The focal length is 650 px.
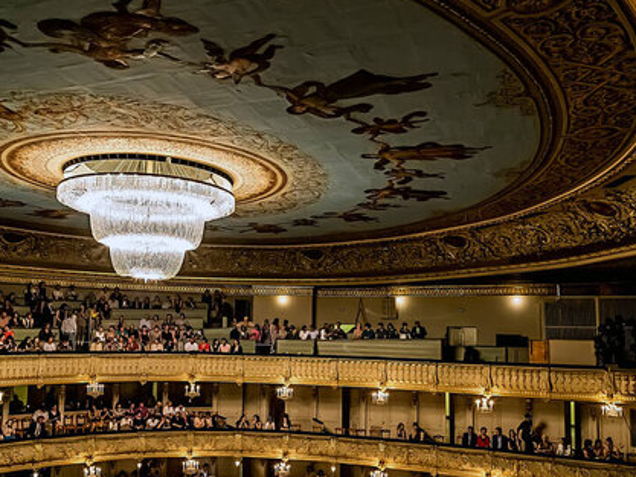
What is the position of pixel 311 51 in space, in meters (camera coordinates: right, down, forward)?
(-0.08, -2.39, 8.24)

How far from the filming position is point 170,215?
44.0 ft

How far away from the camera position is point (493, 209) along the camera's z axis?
1767 centimetres

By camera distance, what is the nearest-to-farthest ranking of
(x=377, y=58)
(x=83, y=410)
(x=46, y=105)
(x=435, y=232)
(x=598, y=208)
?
(x=377, y=58) → (x=46, y=105) → (x=598, y=208) → (x=435, y=232) → (x=83, y=410)

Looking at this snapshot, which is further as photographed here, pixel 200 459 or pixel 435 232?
pixel 200 459

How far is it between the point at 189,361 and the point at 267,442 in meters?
4.56

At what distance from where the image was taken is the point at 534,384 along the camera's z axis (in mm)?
22660

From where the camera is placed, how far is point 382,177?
1479 cm

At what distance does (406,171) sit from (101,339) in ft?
53.7

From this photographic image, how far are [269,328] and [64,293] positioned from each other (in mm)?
9093

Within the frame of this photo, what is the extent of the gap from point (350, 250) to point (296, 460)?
9955mm

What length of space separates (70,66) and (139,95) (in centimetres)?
126

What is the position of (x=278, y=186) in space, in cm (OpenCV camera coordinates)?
(-97, -126, 1569)

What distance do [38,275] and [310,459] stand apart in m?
13.4

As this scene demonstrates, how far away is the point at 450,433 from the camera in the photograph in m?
26.3

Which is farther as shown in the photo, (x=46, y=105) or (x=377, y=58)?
(x=46, y=105)

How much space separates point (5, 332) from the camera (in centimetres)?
2229

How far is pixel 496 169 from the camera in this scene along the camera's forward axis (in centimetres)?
1378

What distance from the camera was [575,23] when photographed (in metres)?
7.14

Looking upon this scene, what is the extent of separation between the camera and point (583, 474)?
21.2 metres

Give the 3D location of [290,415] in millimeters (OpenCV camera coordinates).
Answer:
(-1261, 8033, 29297)

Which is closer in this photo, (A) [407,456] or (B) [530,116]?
(B) [530,116]

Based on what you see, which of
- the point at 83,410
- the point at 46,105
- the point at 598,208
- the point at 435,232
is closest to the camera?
the point at 46,105
